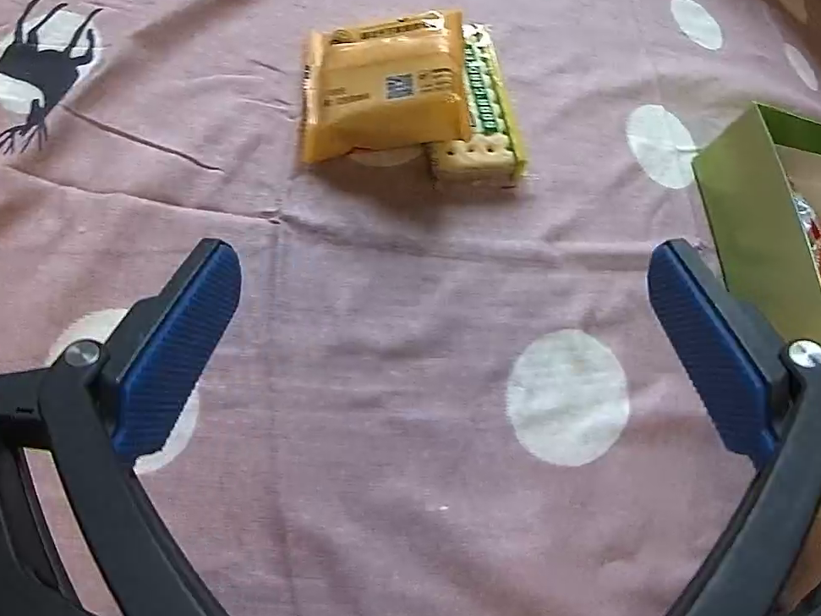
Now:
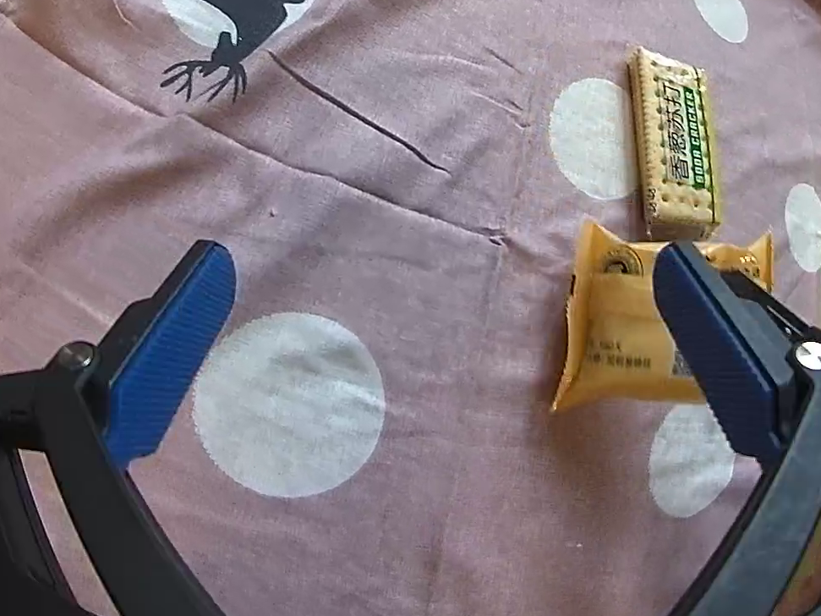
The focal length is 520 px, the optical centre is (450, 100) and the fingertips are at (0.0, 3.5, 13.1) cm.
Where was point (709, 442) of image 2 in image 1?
[587, 383]
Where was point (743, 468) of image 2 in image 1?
[644, 403]
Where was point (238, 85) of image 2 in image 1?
[41, 136]
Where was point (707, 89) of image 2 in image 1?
[494, 41]
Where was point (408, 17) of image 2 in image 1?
[178, 50]
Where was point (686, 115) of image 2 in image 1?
[467, 69]
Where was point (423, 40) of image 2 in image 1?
[192, 66]
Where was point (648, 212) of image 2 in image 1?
[434, 168]
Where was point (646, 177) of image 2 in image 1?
[427, 135]
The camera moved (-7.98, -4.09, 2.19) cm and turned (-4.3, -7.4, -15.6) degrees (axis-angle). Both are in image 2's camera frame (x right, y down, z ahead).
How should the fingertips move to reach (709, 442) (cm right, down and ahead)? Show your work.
Same point in image 1: (587, 383)
Lens distortion: too large to triangulate
Depth by eye ≈ 20.6 cm
Right of the camera ≈ 13.7 cm
Down from the camera ≈ 18.1 cm
Offset = (right, down, depth) - fingertips = (13.7, 18.1, 20.6) - (0.0, 3.5, 13.1) = (13.7, 14.6, 7.5) cm
Is that point where the fingertips would close? no
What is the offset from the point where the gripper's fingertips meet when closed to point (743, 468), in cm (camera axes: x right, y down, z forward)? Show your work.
Same point in image 1: (644, 403)
Lens distortion: too large to triangulate
Depth by eye ≈ 20.4 cm
Right of the camera ≈ 16.6 cm
Down from the camera ≈ 20.9 cm
Offset = (right, down, depth) - fingertips = (16.6, 20.9, 20.4) - (0.0, 3.5, 13.1) = (16.6, 17.4, 7.3) cm
Is that point where the fingertips would close? no
